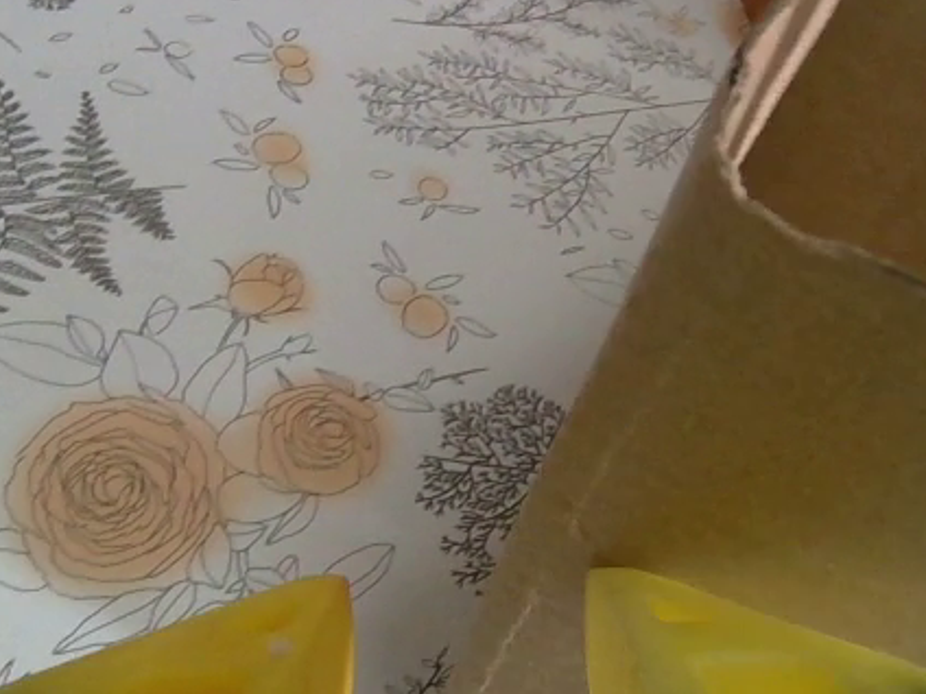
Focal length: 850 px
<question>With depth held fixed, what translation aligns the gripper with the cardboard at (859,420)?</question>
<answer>32 millimeters right, 32 millimeters up.</answer>
